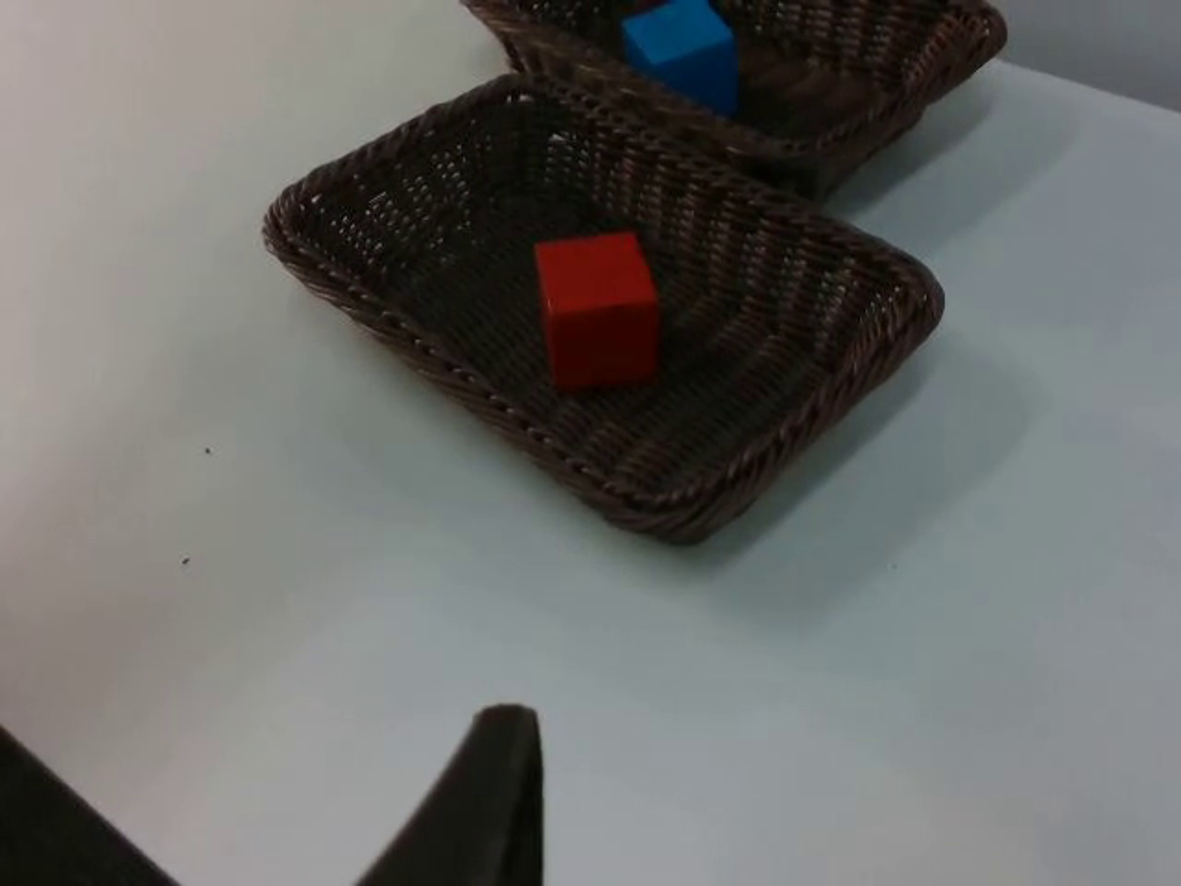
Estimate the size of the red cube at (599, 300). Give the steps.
True span ≈ 6.9 cm
Endpoints: (591, 236), (610, 385)
Span in the image = √((610 - 591)² + (385 - 236)²) = 150 px
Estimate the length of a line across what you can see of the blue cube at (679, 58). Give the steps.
True span ≈ 6.0 cm
Endpoints: (628, 58), (735, 58)
Span in the image = 735 - 628 = 107 px
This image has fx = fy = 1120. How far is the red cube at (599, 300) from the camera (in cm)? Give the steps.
Distance = focal length × true span / span in the image = 1120 × 6.9 / 150 = 51.5 cm
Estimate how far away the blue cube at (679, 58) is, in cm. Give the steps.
Distance = focal length × true span / span in the image = 1120 × 6.0 / 107 = 62.8 cm
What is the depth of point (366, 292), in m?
0.51
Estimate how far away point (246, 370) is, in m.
0.57
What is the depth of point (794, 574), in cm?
46.8
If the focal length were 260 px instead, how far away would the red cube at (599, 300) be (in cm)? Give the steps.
Distance = focal length × true span / span in the image = 260 × 6.9 / 150 = 12.0 cm
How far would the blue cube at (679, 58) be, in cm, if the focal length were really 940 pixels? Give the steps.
Distance = focal length × true span / span in the image = 940 × 6.0 / 107 = 52.7 cm
